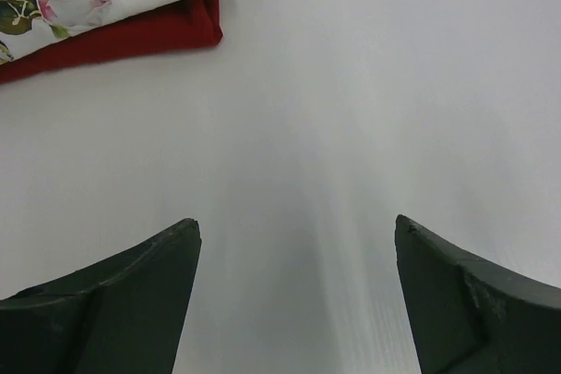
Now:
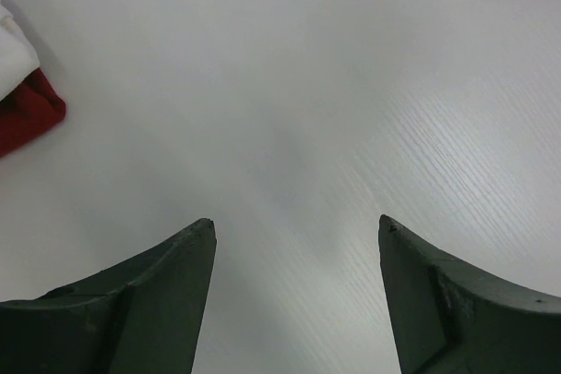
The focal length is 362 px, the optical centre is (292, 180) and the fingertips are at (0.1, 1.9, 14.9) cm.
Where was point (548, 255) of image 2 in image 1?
out of view
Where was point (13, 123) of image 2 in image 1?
[177, 25]
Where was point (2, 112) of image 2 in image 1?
[174, 13]
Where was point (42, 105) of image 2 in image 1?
[206, 25]
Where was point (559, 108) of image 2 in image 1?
out of view
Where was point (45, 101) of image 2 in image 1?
[210, 23]
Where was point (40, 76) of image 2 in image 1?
[215, 0]
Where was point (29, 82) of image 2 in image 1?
out of view
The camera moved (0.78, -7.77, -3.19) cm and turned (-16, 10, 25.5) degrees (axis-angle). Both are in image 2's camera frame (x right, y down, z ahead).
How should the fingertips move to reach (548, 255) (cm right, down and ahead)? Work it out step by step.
Match in image 1: out of view, so can't triangulate
Depth ≈ 25.2 cm
Right of the camera ≈ 18.1 cm
Down from the camera ≈ 5.3 cm
From the fingertips = (right, down, depth) - fingertips = (18.1, 5.3, 25.2) - (0.1, 1.9, 14.9) = (18.0, 3.4, 10.3) cm
Is that point where the fingertips would close? no
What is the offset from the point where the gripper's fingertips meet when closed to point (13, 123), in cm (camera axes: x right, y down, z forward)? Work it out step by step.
Match in image 1: (177, 25)
Lens distortion: small
Without the rotation = (177, 25) rotated by (16, -10, -25.5) degrees = (-22, -31)
Disparity in y = -31 - 123 = -154 px
Pixels from centre = -31 - 180 = -211 px
Depth = (focal length · move down - pixels from centre · move ahead) / disparity = (362 · (-7.77) - (-211) · (-3.19)) / (-154) = (-2812.74 - 673.09) / (-154) = -3485.83 / (-154) = 22.6 cm
Right of the camera ≈ -17.7 cm
Down from the camera ≈ -3.6 cm
From the fingertips = (right, down, depth) - fingertips = (-17.7, -3.6, 22.6) - (0.1, 1.9, 14.9) = (-17.8, -5.5, 7.7) cm
Is that point where the fingertips would close? no
